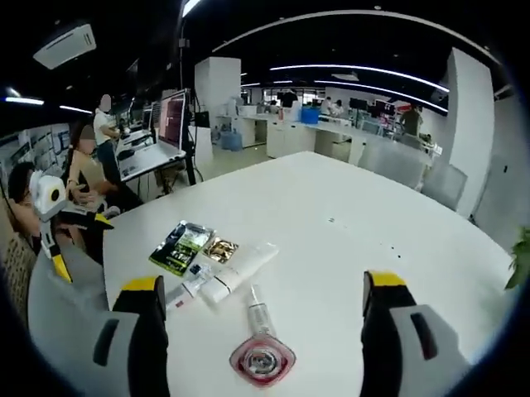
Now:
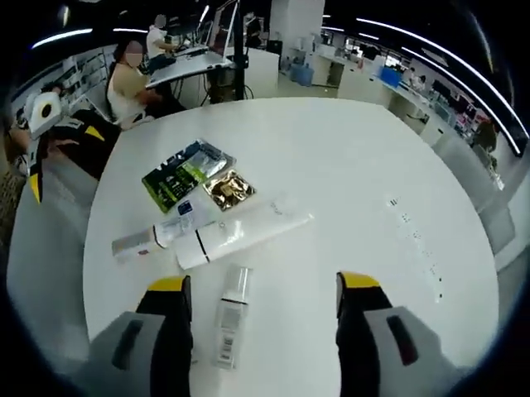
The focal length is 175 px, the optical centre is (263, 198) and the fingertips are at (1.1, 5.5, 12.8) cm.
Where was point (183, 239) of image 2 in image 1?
[207, 284]
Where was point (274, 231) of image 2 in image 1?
[262, 262]
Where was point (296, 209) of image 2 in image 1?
[269, 246]
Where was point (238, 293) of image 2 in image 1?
[257, 299]
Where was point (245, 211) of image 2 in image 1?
[239, 257]
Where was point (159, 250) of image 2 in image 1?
[190, 299]
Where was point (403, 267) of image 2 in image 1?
[356, 253]
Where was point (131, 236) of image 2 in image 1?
[166, 295]
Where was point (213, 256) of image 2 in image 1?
[232, 288]
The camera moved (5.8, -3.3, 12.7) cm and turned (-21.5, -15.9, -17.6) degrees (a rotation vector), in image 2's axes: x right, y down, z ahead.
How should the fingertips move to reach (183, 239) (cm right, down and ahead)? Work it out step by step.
Match in image 1: (207, 284)
Lens distortion: significant, but it mostly cancels in the depth
Without the rotation = (207, 284) rotated by (21.5, 15.9, 17.6) degrees = (249, 200)
Parallax in x = 249 − 183 = 66 px
Pixels from centre = 249 − 263 = -14 px
Depth = (focal length × move right − pixels from centre × move ahead) / parallax = (175 × 5.8 − (-14) × 12.7) / 66 = (1015 − (-177.8)) / 66 = 1192.8 / 66 = 18.1 cm
Right of the camera ≈ -9.1 cm
Down from the camera ≈ 4.8 cm
Offset = (right, down, depth) − fingertips = (-9.1, 4.8, 18.1) − (1.1, 5.5, 12.8) = (-10.2, -0.7, 5.3) cm
Would the fingertips close on that exact spot? no
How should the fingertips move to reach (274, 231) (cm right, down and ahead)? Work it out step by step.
Match in image 1: (262, 262)
Lens distortion: too large to triangulate
Depth ≈ 22.2 cm
Right of the camera = (x − centre x) × depth / focal length = (274 − 263) × 22.2 / 175 = 1.4 cm
Down from the camera = (y − centre y) × depth / focal length = (231 − 198) × 22.2 / 175 = 4.2 cm
Offset = (right, down, depth) − fingertips = (1.4, 4.2, 22.2) − (1.1, 5.5, 12.8) = (0.3, -1.3, 9.4) cm
Would the fingertips close on that exact spot? no
